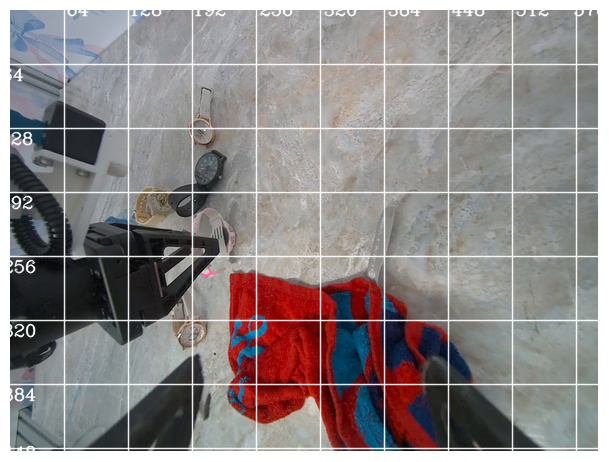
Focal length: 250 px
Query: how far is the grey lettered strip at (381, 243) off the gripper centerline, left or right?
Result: Roughly 1.9 in right for the grey lettered strip at (381, 243).
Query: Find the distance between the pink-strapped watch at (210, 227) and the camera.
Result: Somewhere near 11.8 in.
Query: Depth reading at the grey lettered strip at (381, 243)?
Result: Looks like 7.9 in.
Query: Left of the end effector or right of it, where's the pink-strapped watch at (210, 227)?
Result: Left, that's it.
